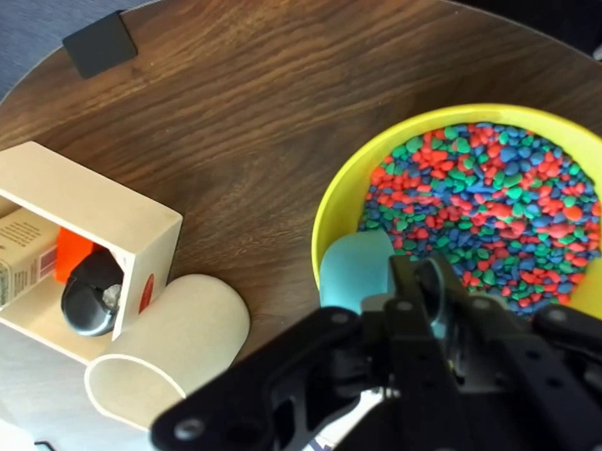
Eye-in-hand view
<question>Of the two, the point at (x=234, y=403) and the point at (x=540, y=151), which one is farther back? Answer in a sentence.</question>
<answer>I think the point at (x=540, y=151).</answer>
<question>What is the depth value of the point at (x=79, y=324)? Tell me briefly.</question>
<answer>Close to 352 mm.</answer>
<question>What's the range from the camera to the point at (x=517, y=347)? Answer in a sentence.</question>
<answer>Its depth is about 96 mm.</answer>
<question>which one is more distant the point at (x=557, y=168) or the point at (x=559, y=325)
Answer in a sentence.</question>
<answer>The farther one is the point at (x=557, y=168).</answer>
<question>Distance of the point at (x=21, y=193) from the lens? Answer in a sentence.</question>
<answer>It's roughly 324 mm from the lens.</answer>
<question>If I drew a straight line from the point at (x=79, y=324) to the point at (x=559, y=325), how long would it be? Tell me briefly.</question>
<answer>Around 334 mm, point to point.</answer>
